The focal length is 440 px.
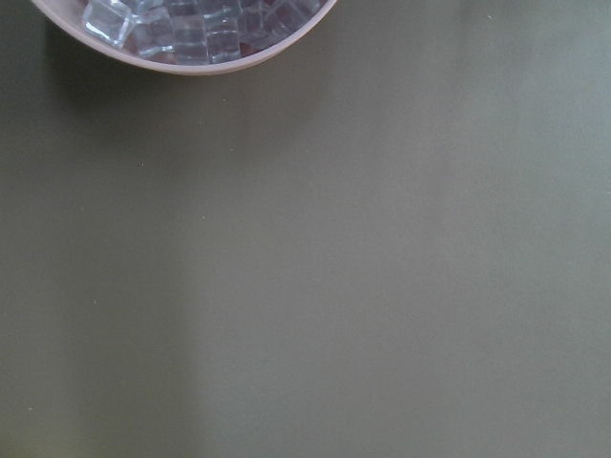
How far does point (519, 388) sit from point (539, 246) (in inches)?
4.74

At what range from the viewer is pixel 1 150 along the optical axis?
1.014 feet

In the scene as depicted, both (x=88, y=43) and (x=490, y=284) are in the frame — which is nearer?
(x=88, y=43)

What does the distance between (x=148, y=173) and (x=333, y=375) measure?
210 mm

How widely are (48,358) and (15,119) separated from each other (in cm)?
17.4

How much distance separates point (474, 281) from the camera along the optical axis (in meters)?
0.355

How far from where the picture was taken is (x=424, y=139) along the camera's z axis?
1.115 ft

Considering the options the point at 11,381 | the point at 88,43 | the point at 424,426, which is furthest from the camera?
the point at 424,426

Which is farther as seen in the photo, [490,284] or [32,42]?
[490,284]

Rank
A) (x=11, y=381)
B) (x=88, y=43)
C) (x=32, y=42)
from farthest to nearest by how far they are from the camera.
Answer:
(x=11, y=381)
(x=32, y=42)
(x=88, y=43)

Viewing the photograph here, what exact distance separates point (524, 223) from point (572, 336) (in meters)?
0.107

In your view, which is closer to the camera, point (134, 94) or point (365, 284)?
point (134, 94)

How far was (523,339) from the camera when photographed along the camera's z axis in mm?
365

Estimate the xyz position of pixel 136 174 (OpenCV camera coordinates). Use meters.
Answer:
(-0.123, -0.039, 0.320)

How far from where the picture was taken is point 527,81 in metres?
0.344

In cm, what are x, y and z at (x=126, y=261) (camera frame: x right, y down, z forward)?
(-13.3, 2.5, 32.5)

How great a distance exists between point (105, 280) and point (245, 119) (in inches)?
6.18

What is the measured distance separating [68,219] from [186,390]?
0.155m

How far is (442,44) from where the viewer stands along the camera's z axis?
33.4 cm

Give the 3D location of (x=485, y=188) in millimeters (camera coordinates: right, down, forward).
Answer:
(141, -31, 349)

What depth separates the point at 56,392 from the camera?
1.080ft

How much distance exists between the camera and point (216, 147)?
32.4 centimetres

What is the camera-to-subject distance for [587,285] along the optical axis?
366 mm
